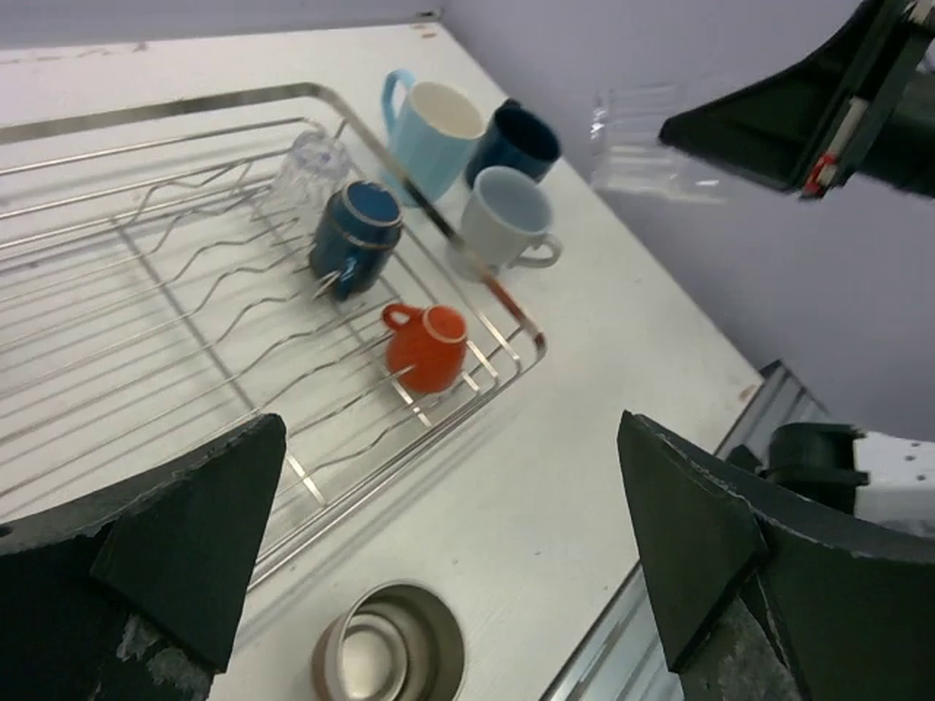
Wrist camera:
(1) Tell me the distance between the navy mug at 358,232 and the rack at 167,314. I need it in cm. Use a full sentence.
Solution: The rack at 167,314 lies at a distance from the navy mug at 358,232 of about 16.1 cm.
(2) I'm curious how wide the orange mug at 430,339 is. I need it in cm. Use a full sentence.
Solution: From the image, the width of the orange mug at 430,339 is estimated at 6.6 cm.
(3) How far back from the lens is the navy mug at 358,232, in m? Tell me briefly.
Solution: The depth of the navy mug at 358,232 is 0.442 m.
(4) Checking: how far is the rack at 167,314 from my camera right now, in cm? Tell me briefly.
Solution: The rack at 167,314 is at a depth of 43.8 cm.
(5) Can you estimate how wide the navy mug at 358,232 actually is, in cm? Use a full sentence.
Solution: The breadth of the navy mug at 358,232 is about 6.0 cm.
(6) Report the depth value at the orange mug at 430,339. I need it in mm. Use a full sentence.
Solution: The camera is separated from the orange mug at 430,339 by 441 mm.
